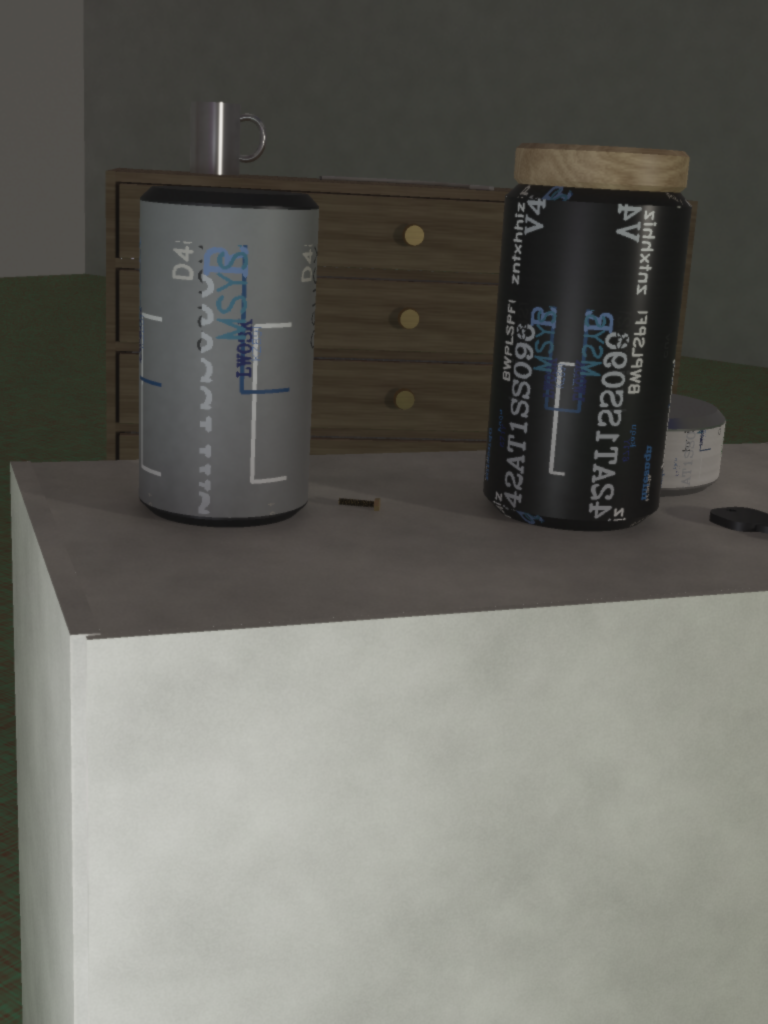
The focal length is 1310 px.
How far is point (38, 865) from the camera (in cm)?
51.2
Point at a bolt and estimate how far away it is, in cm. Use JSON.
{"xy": [361, 503], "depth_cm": 52.4}
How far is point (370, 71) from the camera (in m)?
4.729
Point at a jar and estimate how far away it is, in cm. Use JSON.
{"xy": [586, 334], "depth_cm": 48.5}
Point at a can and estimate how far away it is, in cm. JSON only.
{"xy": [226, 353], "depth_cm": 46.8}
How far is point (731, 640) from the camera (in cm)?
44.9
